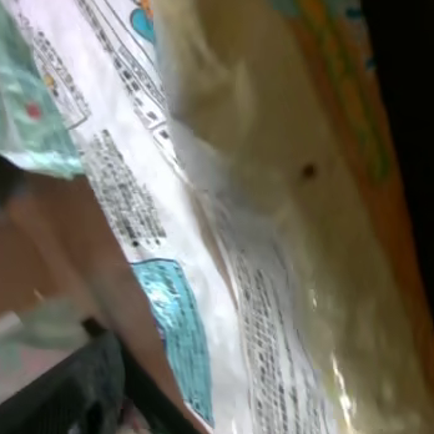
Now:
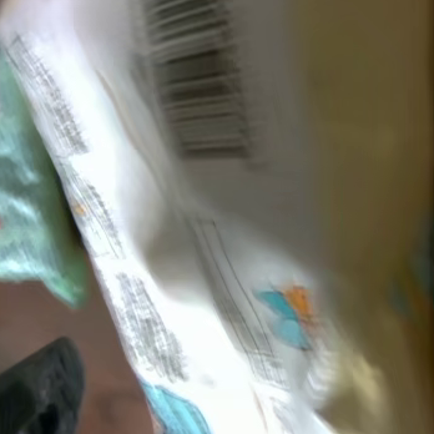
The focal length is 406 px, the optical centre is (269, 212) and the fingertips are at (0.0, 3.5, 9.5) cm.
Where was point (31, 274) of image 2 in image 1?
[73, 166]
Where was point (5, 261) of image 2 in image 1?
[50, 151]
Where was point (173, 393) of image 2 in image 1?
[162, 258]
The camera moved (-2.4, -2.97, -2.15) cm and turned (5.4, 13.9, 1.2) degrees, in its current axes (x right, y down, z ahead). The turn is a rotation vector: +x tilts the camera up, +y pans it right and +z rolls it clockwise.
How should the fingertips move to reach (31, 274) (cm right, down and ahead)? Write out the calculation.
Match in image 1: (73, 166)
Lens distortion: small
Corrected for the turn = (73, 166) rotated by (-5.4, -13.9, -1.2) degrees = (-67, 206)
Disparity in x = -67 - 31 = -98 px
Pixels from centre = -67 - 269 = -336 px
Depth = (focal length × move right - pixels from centre × move ahead) / disparity = (406 × (-2.4) - (-336) × (-2.15)) / (-98) = (-974.4 - 722.4) / (-98) = -1696.8 / (-98) = 17.3 cm
Right of the camera = (x - centre x) × depth / focal length = (31 - 269) × 17.3 / 406 = -10.1 cm
Down from the camera = (y - centre y) × depth / focal length = (274 - 212) × 17.3 / 406 = 2.6 cm
Offset = (right, down, depth) - fingertips = (-10.1, 2.6, 17.3) - (0.0, 3.5, 9.5) = (-10.1, -0.9, 7.8) cm
Would the fingertips close on that exact spot? no
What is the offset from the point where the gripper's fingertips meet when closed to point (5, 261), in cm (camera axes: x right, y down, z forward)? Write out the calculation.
Match in image 1: (50, 151)
Lens distortion: small
Corrected for the turn = (50, 151) rotated by (-5.4, -13.9, -1.2) degrees = (-97, 189)
Disparity in x = -97 - 5 = -102 px
Pixels from centre = -97 - 269 = -366 px
Depth = (focal length × move right - pixels from centre × move ahead) / disparity = (406 × (-2.4) - (-366) × (-2.15)) / (-102) = (-974.4 - 786.9) / (-102) = -1761.3 / (-102) = 17.3 cm
Right of the camera ≈ -11.4 cm
Down from the camera ≈ 2.1 cm
Offset = (right, down, depth) - fingertips = (-11.4, 2.1, 17.3) - (0.0, 3.5, 9.5) = (-11.4, -1.4, 7.8) cm
Would the fingertips close on that exact spot? no
